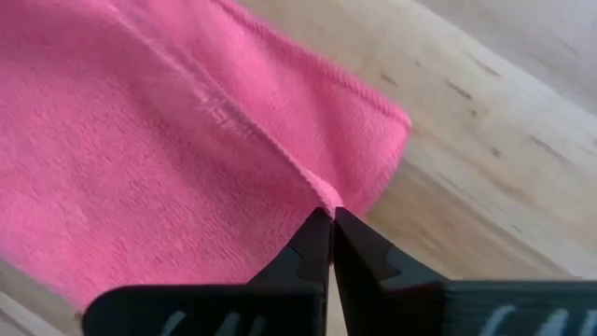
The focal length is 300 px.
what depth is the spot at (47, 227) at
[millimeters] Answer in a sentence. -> Measured from the camera, the spot at (47, 227) is 146mm away.
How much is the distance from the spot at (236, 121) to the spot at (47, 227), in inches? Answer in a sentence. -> Taking depth into account, the spot at (236, 121) and the spot at (47, 227) are 4.3in apart.
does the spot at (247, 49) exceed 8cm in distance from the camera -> yes
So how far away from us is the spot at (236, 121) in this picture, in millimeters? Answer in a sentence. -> The spot at (236, 121) sits 132mm from the camera.
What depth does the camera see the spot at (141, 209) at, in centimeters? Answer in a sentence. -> Seen from the camera, the spot at (141, 209) lies at a depth of 14.2cm.
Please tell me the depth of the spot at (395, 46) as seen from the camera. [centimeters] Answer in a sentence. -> The distance between the lens and the spot at (395, 46) is 12.9cm.
